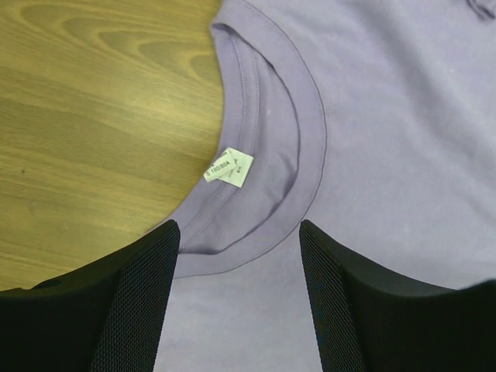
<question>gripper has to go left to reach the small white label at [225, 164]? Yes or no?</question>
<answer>Yes.</answer>
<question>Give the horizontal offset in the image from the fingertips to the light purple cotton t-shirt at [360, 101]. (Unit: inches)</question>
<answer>3.6 in right to line up with the light purple cotton t-shirt at [360, 101].</answer>
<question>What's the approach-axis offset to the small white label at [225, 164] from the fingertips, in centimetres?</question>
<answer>That'd be 7.5 cm.</answer>
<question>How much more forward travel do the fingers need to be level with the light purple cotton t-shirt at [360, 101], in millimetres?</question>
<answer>Something like 118 mm.</answer>
